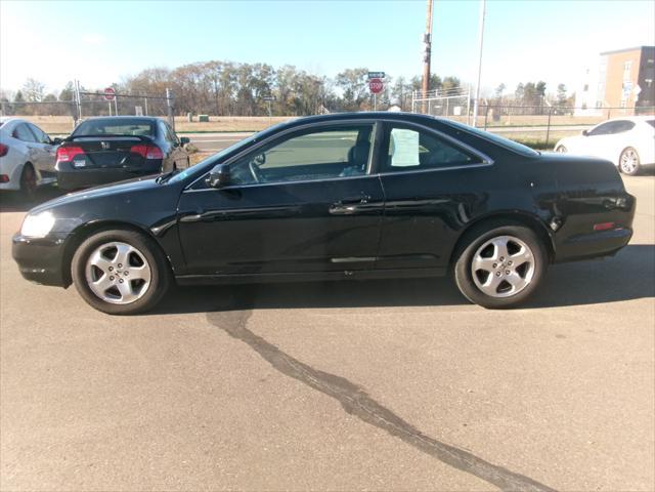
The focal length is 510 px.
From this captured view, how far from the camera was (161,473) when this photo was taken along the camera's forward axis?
7.98 ft

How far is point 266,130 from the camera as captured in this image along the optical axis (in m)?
4.33

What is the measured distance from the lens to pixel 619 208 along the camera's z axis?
4508 mm

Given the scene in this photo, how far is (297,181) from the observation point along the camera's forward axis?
413 cm

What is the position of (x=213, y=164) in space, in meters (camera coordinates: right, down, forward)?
(-0.93, -0.66, 4.19)

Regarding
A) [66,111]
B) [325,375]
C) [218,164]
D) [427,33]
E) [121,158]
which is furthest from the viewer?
[66,111]

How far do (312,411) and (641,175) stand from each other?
1367 centimetres

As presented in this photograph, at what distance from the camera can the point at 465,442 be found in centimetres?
263

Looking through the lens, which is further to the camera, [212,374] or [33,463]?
[212,374]

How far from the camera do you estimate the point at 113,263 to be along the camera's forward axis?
13.7ft

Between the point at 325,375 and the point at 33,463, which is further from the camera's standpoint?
the point at 325,375

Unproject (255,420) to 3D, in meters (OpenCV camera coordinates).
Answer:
(-0.40, 0.96, 2.83)

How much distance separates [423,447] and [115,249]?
2.89 meters

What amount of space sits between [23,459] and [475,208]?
11.3 feet

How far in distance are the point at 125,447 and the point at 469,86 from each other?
20157mm

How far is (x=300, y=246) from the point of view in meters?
4.14

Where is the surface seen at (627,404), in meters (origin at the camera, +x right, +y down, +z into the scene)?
(1.73, 0.91, 2.96)

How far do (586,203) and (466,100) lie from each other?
18848 millimetres

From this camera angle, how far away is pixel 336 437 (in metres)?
2.69

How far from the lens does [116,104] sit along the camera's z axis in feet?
77.2

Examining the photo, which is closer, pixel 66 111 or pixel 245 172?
pixel 245 172

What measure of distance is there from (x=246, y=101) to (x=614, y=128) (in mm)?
32881

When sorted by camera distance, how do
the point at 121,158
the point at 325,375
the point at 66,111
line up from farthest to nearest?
the point at 66,111 > the point at 121,158 > the point at 325,375
